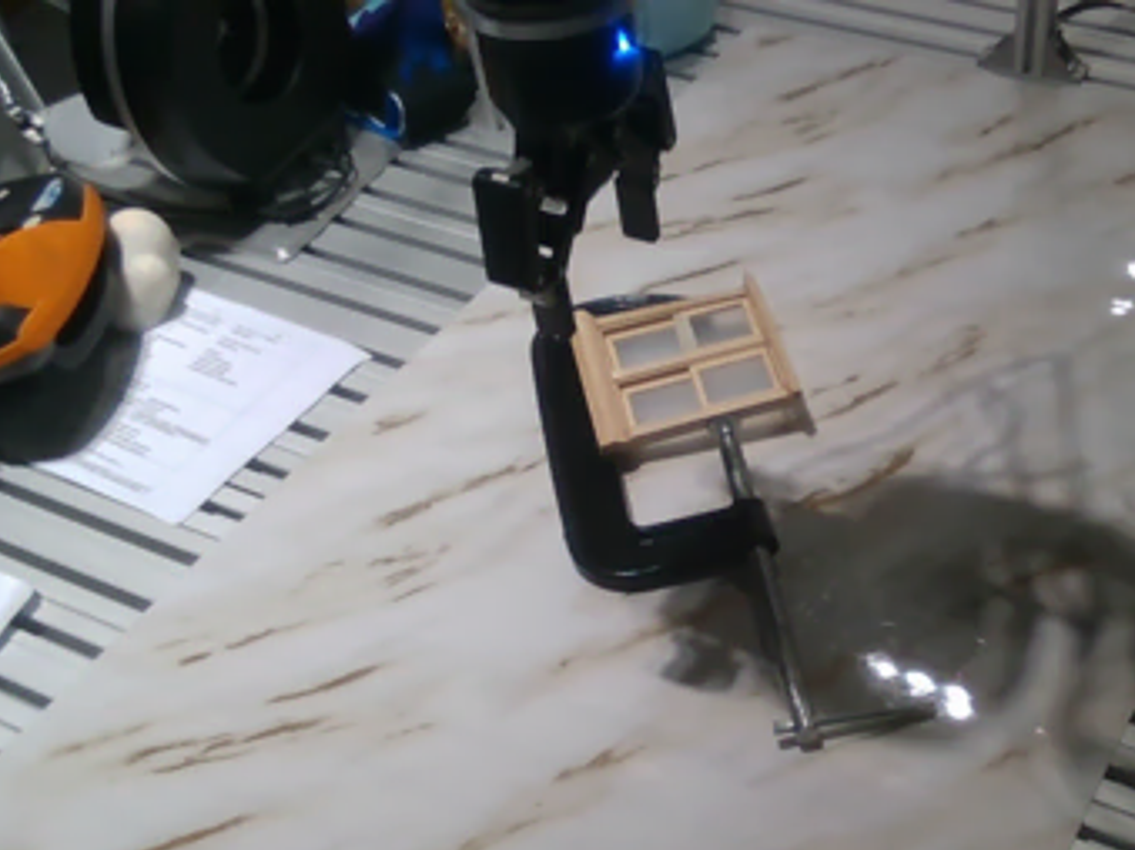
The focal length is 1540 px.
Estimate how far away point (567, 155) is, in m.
0.751
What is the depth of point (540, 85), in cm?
71.2
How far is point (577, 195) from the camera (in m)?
0.760
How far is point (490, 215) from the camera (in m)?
0.738
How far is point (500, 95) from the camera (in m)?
0.729
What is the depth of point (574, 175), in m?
0.760
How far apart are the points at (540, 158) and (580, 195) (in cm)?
3.0
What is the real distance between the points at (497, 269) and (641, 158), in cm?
10.5
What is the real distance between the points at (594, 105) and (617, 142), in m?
0.051
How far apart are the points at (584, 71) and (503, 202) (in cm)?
7.1
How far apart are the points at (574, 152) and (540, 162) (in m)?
0.022
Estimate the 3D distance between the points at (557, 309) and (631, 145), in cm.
9.2
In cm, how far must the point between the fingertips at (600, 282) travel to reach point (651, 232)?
4.5
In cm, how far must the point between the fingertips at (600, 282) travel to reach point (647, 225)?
4.5
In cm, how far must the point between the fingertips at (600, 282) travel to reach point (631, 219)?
4.6
